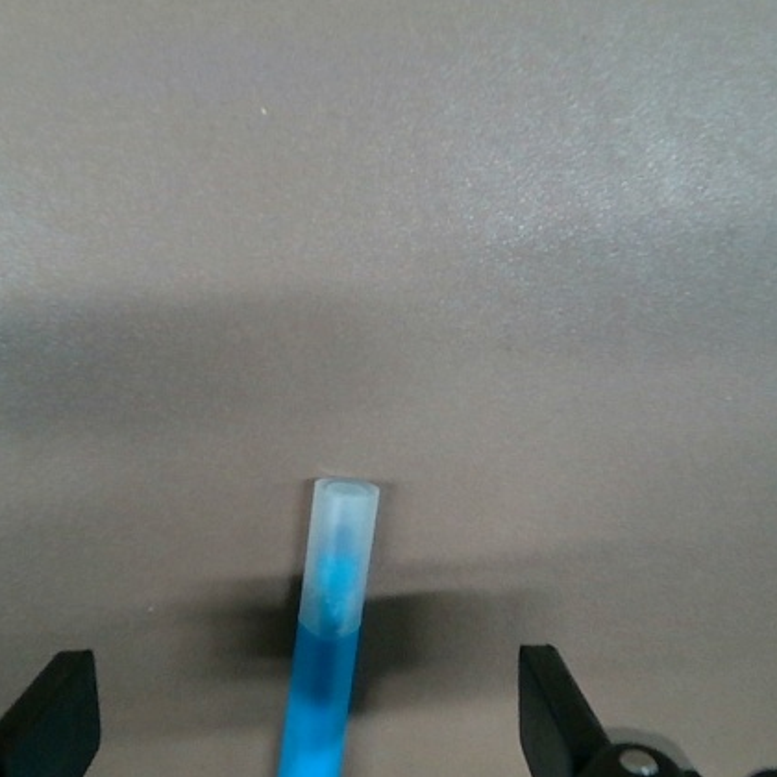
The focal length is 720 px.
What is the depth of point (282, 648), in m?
0.183
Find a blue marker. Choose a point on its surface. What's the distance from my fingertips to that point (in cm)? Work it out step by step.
Where the fingertips would meet: at (308, 659), depth: about 16.4 cm
Blue marker: at (341, 507), depth: about 16.9 cm
Forward = object depth - fingertip depth = 16.9 - 16.4 = 0.5 cm
Right of the fingertips: about 0.7 cm
Down from the fingertips: about -3.4 cm
Straight-line distance = sqrt(forward^2 + right^2 + down^2) = sqrt(0.5^2 + 0.7^2 + (-3.4)^2) = 3.5 cm
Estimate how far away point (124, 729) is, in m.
0.186
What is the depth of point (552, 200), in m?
0.164
